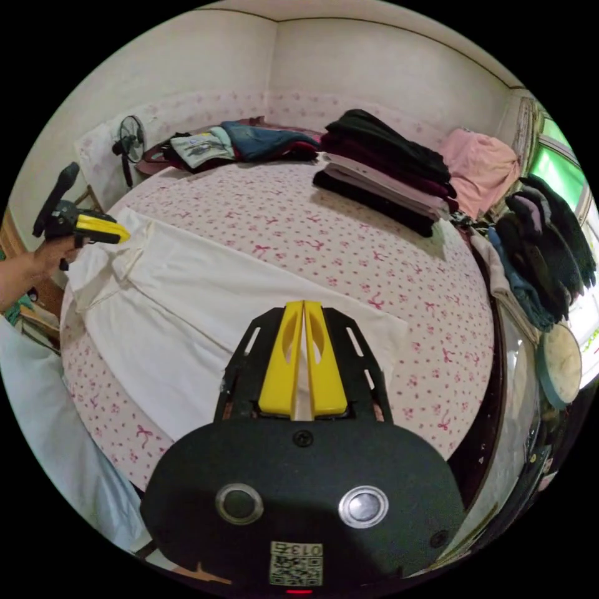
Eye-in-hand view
<question>Does pixel 362,165 lie farther from the camera than pixel 410,391?</question>
<answer>Yes.</answer>
<question>Given 10 cm, is the shirt located at 206,293 nearer the camera than that?</question>
<answer>No.</answer>
<question>Estimate the distance that separates pixel 362,165 and the shirt located at 206,293. In cm, please.</question>
<answer>Roughly 39.1 cm.</answer>
<question>How far away does pixel 368,267 sit from the point where this was shot in cm?</question>
<answer>Roughly 26.1 cm.</answer>
<question>I want to know how far pixel 369,170 is from the camera. In cm, please.</question>
<answer>Roughly 29.6 cm.</answer>
<question>Depth check: which is nearer the camera, pixel 212,386 or pixel 209,199?</question>
<answer>Pixel 212,386.</answer>
<question>If I'm looking through this camera, how far away is pixel 332,291 in cm?</question>
<answer>Roughly 22.9 cm.</answer>
